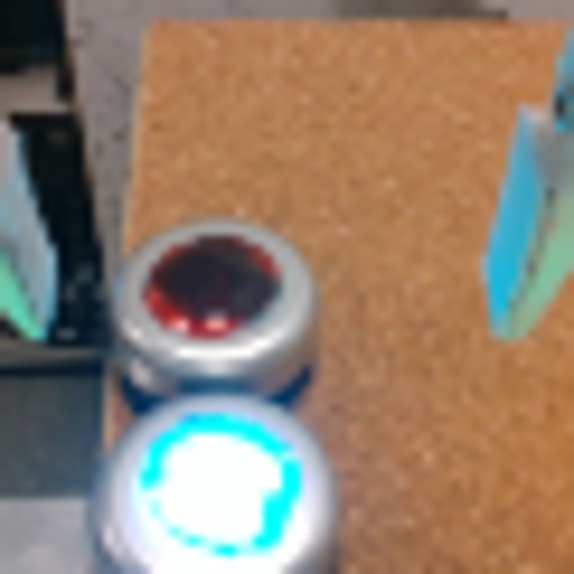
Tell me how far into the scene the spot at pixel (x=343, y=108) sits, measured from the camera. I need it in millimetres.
around 432 mm
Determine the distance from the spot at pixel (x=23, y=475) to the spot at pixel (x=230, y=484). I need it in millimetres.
around 1440 mm
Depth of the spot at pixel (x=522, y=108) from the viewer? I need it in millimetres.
around 434 mm
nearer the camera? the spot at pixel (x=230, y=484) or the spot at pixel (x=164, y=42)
the spot at pixel (x=230, y=484)
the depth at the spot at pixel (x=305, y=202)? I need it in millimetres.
around 393 mm
